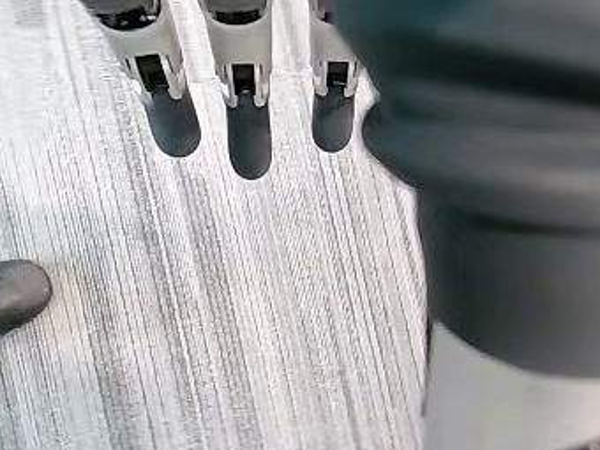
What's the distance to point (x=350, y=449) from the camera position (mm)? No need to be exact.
636
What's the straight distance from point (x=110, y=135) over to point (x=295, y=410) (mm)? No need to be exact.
373
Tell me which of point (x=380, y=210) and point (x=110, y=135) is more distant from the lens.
point (x=380, y=210)
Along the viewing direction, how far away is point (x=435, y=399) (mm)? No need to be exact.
74
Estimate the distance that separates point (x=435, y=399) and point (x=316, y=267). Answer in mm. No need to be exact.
570
